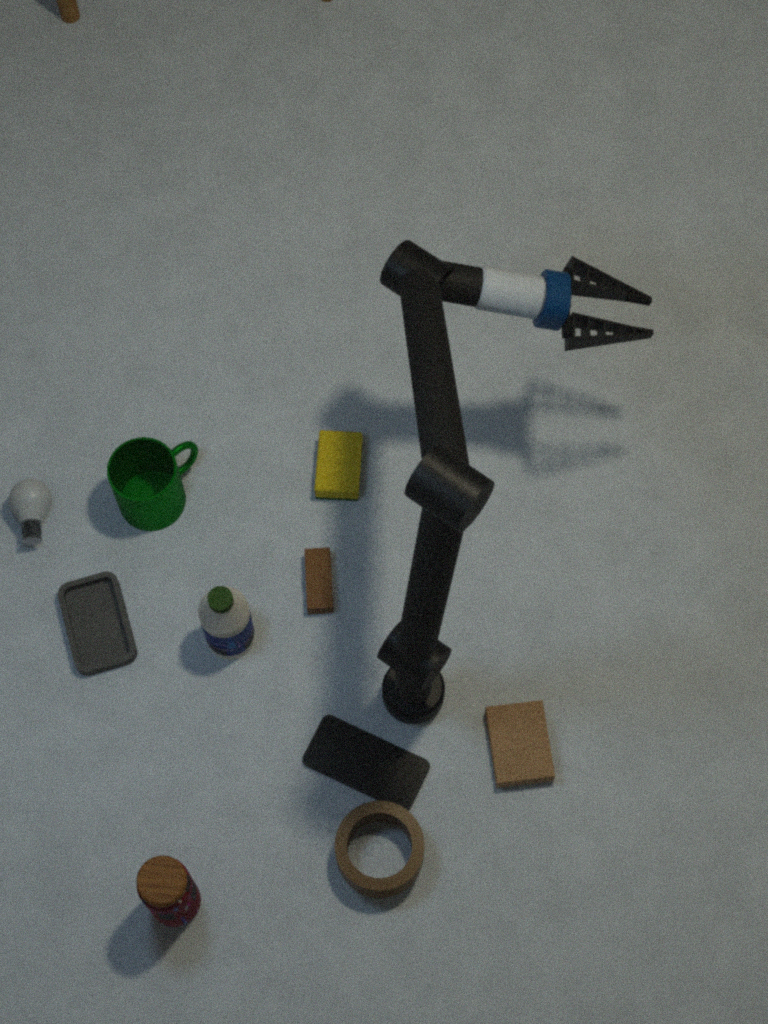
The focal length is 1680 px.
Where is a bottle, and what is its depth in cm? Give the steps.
Pixel: (226, 622)
Opposite edges: (202, 628), (250, 616)
Size in the image = √((250 - 202)² + (628 - 616)²) = 49 px
Actual size ≈ 5.8 cm
Depth = focal length · actual size / size in the image = 1680 · 5.8 / 49 = 198.9 cm
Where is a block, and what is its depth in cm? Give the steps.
Pixel: (318, 581)
Opposite edges: (317, 548), (320, 613)
Size in the image = √((320 - 317)² + (613 - 548)²) = 65 px
Actual size ≈ 8.4 cm
Depth = focal length · actual size / size in the image = 1680 · 8.4 / 65 = 217.1 cm
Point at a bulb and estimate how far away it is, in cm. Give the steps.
Pixel: (30, 508)
Opposite edges: (30, 479), (30, 544)
Size in the image = 544 - 479 = 65 px
Actual size ≈ 8.3 cm
Depth = focal length · actual size / size in the image = 1680 · 8.3 / 65 = 214.5 cm
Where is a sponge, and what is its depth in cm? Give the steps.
Pixel: (338, 465)
Opposite edges: (336, 499), (341, 431)
Size in the image = √((341 - 336)² + (499 - 431)²) = 68 px
Actual size ≈ 9.0 cm
Depth = focal length · actual size / size in the image = 1680 · 9.0 / 68 = 222.4 cm
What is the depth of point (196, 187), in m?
2.358
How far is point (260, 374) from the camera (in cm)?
224.1
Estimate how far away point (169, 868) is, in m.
1.850
